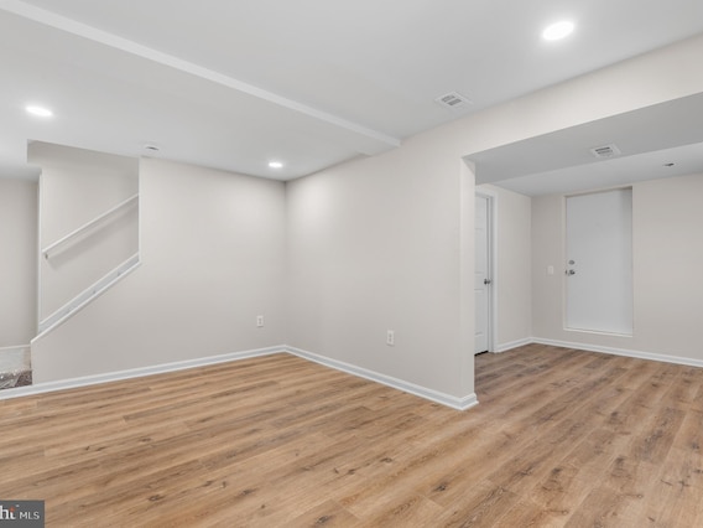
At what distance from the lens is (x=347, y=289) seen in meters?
4.12

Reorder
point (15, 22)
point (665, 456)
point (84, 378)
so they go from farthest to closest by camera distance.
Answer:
point (84, 378), point (665, 456), point (15, 22)

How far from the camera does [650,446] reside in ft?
7.58

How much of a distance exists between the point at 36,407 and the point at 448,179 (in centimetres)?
392

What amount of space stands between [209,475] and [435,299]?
2.12m

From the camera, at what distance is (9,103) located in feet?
8.76

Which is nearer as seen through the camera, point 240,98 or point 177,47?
point 177,47

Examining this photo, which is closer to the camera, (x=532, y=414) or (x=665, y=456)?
(x=665, y=456)

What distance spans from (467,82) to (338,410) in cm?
263

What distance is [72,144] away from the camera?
3549mm

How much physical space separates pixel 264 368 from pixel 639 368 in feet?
14.4

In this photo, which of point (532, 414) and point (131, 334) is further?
point (131, 334)

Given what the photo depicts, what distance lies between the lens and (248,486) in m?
1.91

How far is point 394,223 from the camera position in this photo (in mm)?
3574

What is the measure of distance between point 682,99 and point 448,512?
2.51 m

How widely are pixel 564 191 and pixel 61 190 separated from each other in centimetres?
673

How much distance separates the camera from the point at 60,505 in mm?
1747

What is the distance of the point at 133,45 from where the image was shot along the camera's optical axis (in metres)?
2.02

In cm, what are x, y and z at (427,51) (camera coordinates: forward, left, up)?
(210, -45, 124)

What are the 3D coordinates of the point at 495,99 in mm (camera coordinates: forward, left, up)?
(2679, -1077, 1224)

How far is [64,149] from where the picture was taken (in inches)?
165

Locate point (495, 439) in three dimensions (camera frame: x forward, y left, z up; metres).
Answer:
(2.43, -0.97, -1.18)

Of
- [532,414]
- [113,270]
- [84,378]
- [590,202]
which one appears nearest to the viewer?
[532,414]
